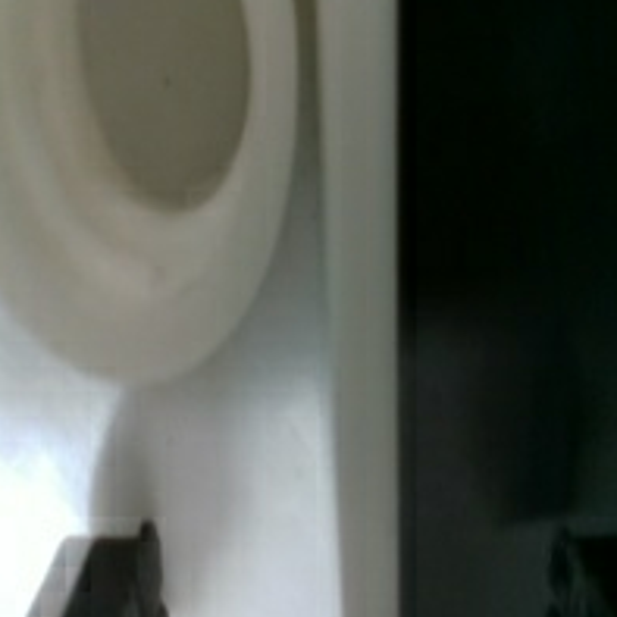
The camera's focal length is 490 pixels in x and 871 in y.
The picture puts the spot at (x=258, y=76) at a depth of 75 millimetres.
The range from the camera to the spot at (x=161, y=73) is 76 millimetres.
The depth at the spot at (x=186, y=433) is 88 millimetres.
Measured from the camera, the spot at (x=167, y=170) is 78 millimetres away.
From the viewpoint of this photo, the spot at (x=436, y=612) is 96 millimetres away.
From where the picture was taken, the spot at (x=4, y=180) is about 76 millimetres away.
